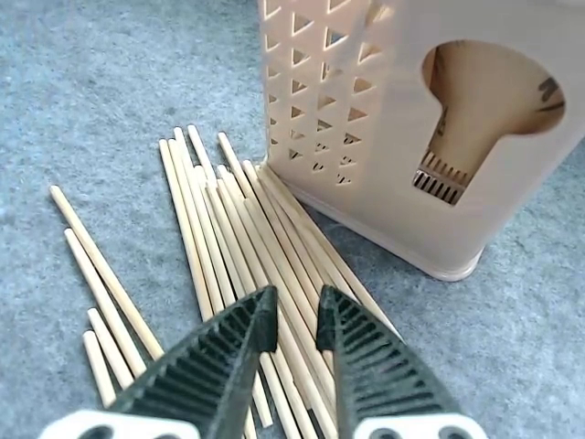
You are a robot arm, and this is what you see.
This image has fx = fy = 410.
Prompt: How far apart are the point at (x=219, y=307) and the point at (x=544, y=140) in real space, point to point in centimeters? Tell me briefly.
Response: 16.1 cm

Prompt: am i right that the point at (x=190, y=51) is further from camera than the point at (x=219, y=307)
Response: yes

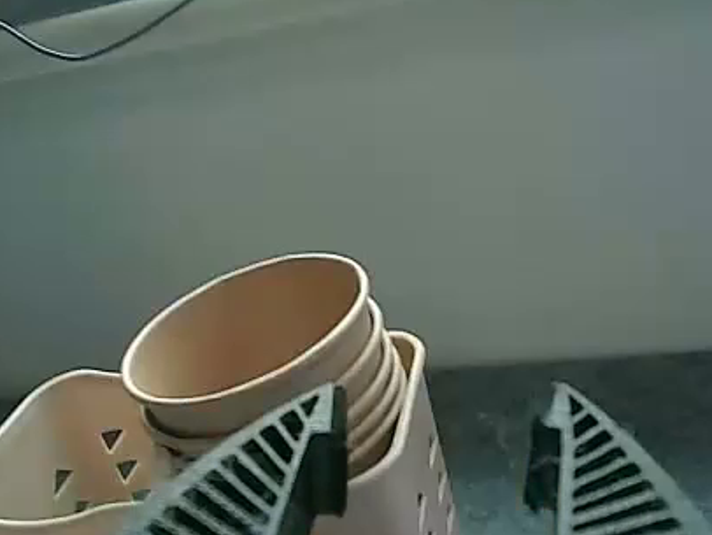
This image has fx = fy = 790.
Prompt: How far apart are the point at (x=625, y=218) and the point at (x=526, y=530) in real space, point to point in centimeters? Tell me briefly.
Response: 17.8 cm

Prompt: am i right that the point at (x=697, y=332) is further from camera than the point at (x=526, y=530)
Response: yes

